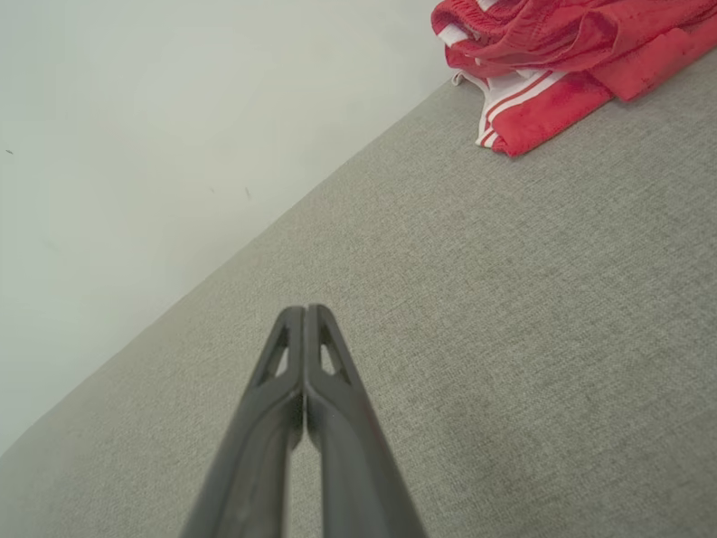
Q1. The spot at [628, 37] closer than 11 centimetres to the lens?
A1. No

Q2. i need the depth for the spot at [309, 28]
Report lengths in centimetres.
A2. The spot at [309, 28] sits about 54.2 centimetres away.

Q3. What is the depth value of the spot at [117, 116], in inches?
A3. It's 21.7 inches away.

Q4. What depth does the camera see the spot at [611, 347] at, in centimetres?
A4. Roughly 17.0 centimetres.

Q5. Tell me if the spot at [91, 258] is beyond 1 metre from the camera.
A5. No

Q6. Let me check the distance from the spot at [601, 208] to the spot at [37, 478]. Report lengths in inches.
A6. Close to 20.0 inches.

